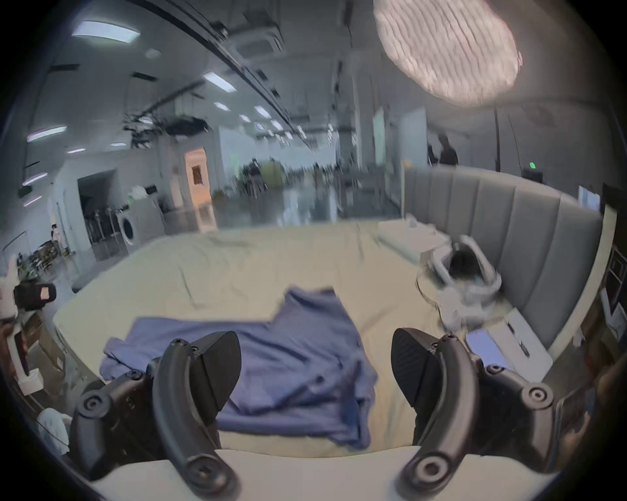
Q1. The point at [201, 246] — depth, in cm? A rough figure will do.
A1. 93

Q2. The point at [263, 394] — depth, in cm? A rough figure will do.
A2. 26

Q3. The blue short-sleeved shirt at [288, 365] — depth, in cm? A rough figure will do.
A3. 32

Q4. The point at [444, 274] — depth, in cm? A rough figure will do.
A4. 48

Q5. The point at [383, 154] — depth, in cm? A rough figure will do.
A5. 343

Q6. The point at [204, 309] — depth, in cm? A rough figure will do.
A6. 47

